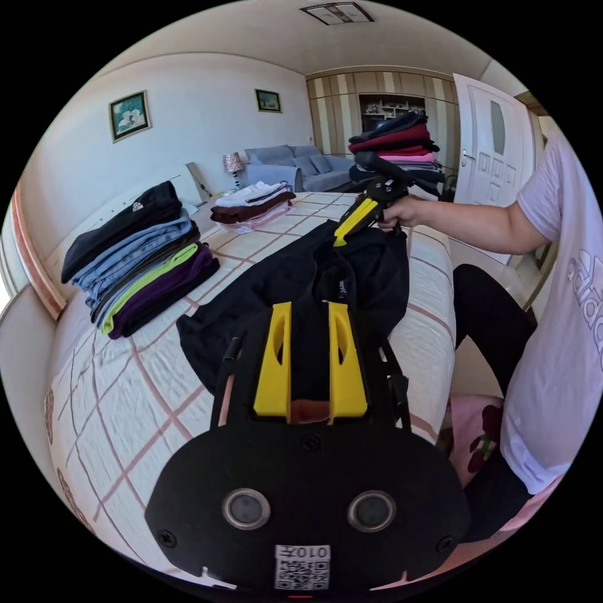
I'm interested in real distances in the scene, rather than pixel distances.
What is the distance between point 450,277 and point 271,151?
317.7 centimetres

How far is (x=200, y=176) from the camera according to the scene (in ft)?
5.78

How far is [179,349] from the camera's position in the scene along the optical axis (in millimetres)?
316

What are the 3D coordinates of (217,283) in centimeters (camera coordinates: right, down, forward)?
(-24.5, -7.0, 46.6)

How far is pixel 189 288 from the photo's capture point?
1.505 ft

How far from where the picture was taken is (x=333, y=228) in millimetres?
583

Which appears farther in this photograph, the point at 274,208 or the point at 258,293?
the point at 274,208

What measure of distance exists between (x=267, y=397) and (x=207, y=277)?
1.732 feet

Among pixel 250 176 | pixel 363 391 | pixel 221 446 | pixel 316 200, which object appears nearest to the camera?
pixel 221 446

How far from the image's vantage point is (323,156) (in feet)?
9.48

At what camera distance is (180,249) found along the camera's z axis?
432 millimetres

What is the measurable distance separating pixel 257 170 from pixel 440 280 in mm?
2676

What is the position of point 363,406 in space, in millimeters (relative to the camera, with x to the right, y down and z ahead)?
(24, 40, 62)

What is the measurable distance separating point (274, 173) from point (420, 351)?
8.390 feet

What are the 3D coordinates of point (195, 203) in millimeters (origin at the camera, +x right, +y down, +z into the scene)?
(-1419, -1365, 1807)

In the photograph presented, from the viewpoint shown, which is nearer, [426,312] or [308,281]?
[426,312]

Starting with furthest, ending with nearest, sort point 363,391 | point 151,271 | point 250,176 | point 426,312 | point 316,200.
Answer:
point 250,176
point 316,200
point 151,271
point 426,312
point 363,391

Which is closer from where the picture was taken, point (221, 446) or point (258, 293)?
point (221, 446)

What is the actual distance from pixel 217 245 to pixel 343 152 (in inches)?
164.06

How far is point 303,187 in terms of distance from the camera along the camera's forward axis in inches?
80.33

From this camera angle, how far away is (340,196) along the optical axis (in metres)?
0.95

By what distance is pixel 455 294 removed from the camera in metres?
0.45

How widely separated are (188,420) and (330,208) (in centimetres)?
94.4
